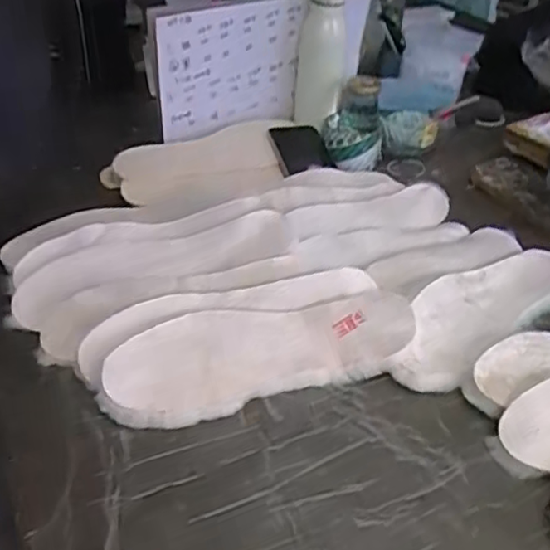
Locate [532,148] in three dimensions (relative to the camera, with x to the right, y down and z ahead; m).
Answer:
(0.358, -0.175, 0.904)

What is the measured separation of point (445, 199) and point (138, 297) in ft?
1.335

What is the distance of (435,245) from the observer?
0.739 metres

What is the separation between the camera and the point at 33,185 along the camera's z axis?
83.8cm

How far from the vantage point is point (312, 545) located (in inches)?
18.01

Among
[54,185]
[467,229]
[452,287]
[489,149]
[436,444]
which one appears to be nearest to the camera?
[436,444]

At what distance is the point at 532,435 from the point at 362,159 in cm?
49.6

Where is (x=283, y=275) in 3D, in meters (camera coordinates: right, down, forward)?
(0.008, 0.001, 0.654)

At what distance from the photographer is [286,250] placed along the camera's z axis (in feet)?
2.216

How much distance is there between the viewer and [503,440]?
1.723 ft

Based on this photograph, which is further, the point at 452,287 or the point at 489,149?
the point at 489,149

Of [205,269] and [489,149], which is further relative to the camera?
[489,149]

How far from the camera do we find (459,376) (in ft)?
1.907

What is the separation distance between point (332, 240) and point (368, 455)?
0.873 feet

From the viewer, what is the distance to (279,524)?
471mm

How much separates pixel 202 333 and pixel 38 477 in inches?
7.26

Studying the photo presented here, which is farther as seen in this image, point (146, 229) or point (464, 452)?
point (146, 229)

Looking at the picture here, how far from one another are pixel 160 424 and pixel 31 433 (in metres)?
0.100

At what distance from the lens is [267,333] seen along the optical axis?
603 millimetres

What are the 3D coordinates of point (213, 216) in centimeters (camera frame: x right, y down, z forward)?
(-6.8, -6.4, 72.3)

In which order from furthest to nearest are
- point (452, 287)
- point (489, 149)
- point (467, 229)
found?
point (489, 149) > point (467, 229) > point (452, 287)

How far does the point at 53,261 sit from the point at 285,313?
0.803ft

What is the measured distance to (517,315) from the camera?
65.6 centimetres
